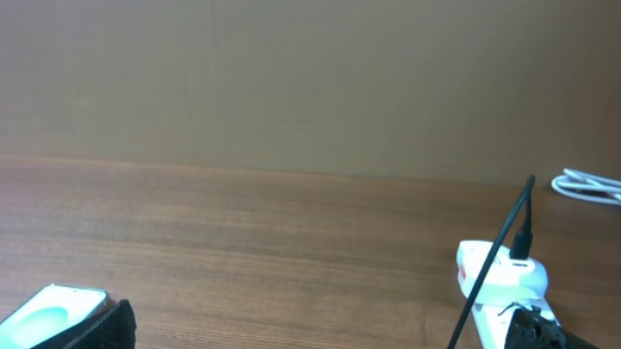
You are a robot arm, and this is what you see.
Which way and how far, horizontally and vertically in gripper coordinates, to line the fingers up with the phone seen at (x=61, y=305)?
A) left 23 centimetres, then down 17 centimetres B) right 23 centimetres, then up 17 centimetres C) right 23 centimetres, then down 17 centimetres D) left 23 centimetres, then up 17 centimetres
A

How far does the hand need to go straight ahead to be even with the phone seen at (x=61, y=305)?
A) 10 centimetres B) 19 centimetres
B

